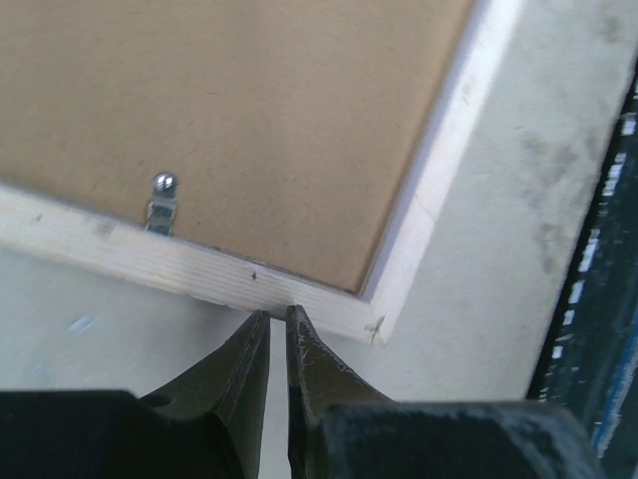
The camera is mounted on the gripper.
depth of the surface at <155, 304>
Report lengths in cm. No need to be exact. 15 centimeters
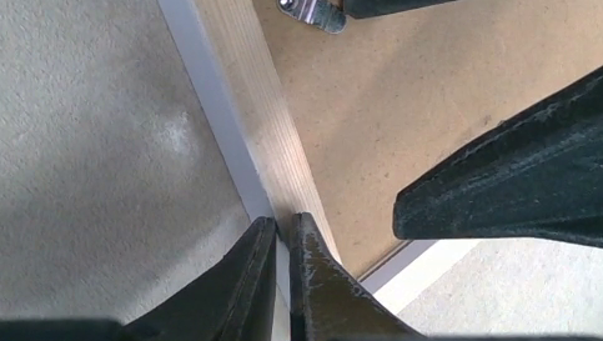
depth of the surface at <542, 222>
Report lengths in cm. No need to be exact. 10 centimeters
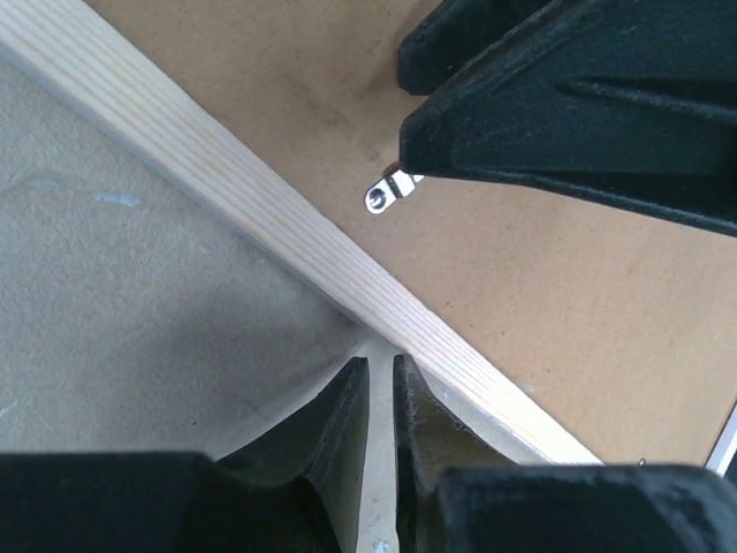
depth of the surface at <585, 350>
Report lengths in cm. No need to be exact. 21 centimeters
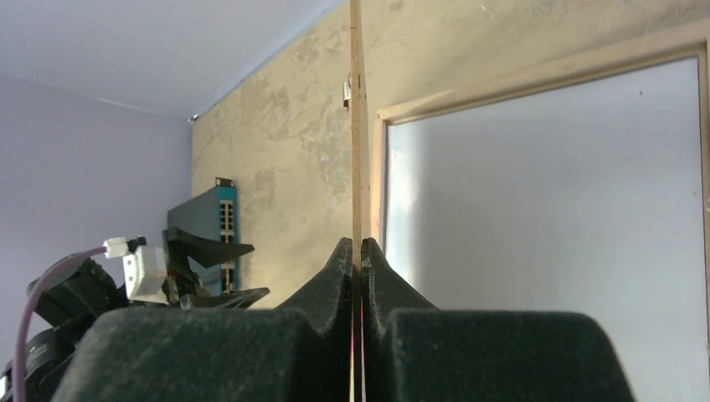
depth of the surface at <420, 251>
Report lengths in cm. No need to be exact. 43 centimeters
